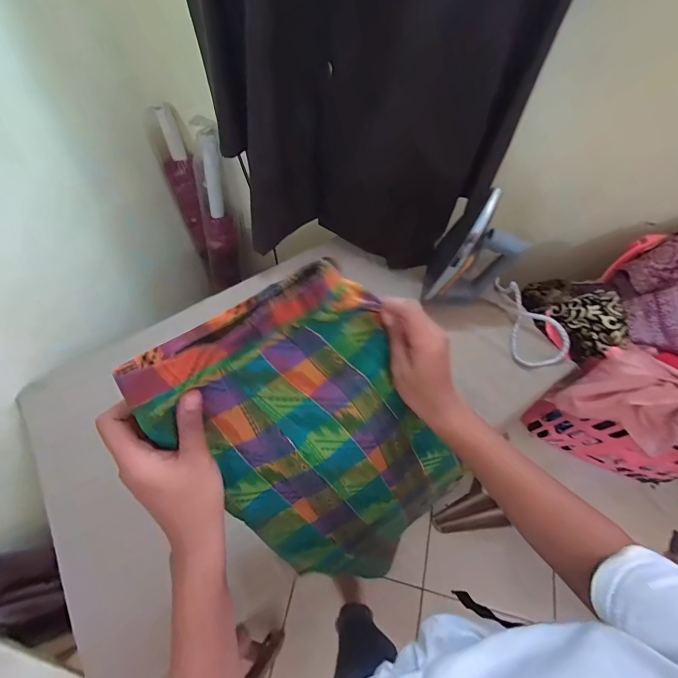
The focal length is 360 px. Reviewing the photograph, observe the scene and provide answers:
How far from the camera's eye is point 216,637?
0.872ft

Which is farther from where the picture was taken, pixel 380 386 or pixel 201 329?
pixel 380 386

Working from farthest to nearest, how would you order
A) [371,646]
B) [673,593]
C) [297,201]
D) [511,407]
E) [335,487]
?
[371,646], [297,201], [511,407], [335,487], [673,593]

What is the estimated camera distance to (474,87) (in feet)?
1.429

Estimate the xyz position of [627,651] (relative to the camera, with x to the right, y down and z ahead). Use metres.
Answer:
(0.191, 0.208, 0.236)

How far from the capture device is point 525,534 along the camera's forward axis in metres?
0.349

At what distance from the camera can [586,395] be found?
0.537m

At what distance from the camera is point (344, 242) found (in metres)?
0.723

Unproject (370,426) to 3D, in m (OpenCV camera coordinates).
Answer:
(0.032, 0.087, 0.356)

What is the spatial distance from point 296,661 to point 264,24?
57.48 inches

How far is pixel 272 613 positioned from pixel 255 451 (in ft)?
3.610

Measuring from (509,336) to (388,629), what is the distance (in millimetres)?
968

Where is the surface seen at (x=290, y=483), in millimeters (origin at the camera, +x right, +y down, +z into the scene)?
(-47, 138, 339)

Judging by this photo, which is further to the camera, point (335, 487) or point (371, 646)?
point (371, 646)

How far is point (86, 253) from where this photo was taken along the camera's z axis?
63.5cm

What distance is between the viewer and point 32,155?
1.739 feet

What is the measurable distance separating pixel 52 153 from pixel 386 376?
2.046ft

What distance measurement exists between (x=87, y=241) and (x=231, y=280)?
1.269 feet

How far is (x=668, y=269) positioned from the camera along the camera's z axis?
624 millimetres

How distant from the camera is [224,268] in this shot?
96.2 centimetres

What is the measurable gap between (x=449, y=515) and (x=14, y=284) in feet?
4.239

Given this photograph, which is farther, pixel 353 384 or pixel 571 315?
pixel 571 315

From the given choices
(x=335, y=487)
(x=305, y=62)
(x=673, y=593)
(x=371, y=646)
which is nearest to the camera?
(x=673, y=593)
